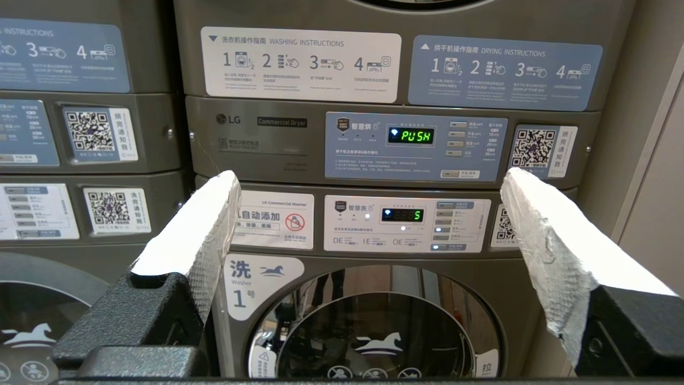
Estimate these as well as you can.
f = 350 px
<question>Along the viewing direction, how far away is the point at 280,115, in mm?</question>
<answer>About 522 millimetres</answer>
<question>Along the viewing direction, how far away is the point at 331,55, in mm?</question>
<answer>About 491 millimetres</answer>
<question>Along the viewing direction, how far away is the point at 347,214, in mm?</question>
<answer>About 579 millimetres</answer>
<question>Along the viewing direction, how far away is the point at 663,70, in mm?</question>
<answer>About 504 millimetres</answer>
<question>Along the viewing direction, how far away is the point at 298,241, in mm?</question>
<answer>About 602 millimetres</answer>
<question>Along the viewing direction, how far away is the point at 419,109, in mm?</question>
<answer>About 517 millimetres</answer>
